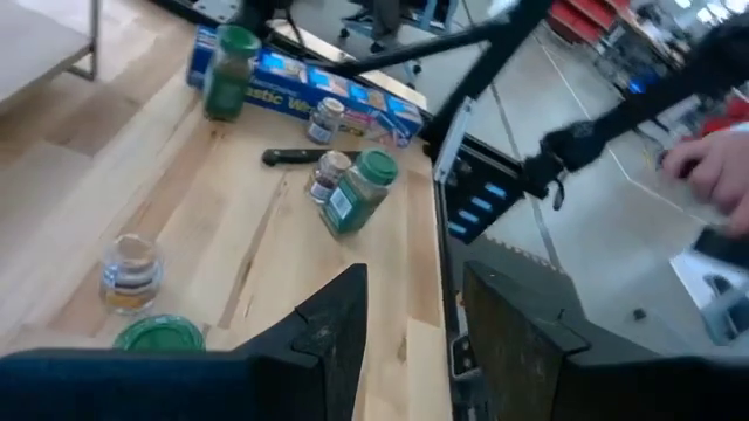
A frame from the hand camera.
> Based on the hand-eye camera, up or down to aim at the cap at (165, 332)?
Down
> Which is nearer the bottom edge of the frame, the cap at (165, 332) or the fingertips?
The cap at (165, 332)
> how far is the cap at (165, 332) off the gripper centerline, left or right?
Left 12.3 cm
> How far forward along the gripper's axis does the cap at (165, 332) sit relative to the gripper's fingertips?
6.9 cm
